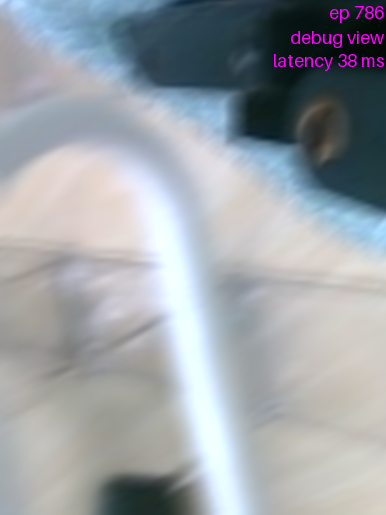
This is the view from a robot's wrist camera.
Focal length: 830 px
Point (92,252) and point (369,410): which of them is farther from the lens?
Point (92,252).
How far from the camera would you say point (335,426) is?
242 millimetres.
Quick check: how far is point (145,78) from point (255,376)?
174 millimetres.
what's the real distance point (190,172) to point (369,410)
79 millimetres.
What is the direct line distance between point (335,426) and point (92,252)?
101 millimetres.
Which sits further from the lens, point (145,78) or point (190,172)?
Point (190,172).
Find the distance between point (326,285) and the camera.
227 millimetres.
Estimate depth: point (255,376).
257 millimetres.
